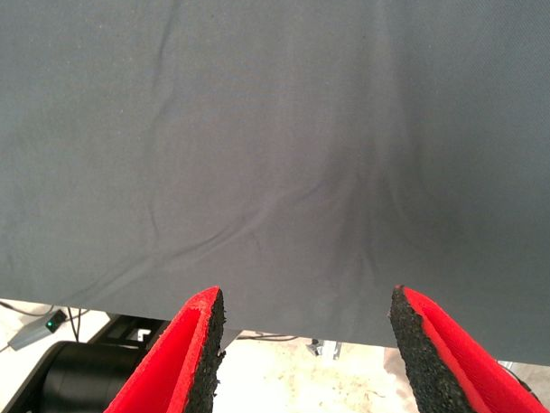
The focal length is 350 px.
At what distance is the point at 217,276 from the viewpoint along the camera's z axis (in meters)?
0.28

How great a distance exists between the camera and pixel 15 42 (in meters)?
0.22

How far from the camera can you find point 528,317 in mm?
286

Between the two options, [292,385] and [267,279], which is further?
[292,385]

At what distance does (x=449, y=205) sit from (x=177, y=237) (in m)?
0.20

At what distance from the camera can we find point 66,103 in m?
0.23

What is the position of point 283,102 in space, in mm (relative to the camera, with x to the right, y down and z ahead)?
(5, -68, 229)

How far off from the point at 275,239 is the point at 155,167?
0.335 feet

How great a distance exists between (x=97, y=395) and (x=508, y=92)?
639 mm

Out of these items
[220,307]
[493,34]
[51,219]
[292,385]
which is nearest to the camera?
[220,307]

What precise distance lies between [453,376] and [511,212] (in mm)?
236

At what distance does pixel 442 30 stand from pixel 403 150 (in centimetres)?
7.5

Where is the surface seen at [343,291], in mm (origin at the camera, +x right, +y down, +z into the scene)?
(56, 70, 284)

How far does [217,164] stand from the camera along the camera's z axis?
0.807ft

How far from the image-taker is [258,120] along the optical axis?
0.767 feet

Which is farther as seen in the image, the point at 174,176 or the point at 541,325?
the point at 541,325

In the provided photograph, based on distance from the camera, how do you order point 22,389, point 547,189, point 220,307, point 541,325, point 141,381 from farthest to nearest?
point 22,389, point 541,325, point 547,189, point 220,307, point 141,381

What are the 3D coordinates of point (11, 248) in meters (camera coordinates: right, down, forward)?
(-0.212, 0.034, 0.277)

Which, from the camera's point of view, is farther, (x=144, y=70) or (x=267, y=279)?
(x=267, y=279)

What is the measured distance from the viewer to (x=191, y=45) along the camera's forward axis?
0.22 m

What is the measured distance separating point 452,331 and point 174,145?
0.21m

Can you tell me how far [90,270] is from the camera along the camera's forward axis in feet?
0.93

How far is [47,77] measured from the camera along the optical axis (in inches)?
8.88
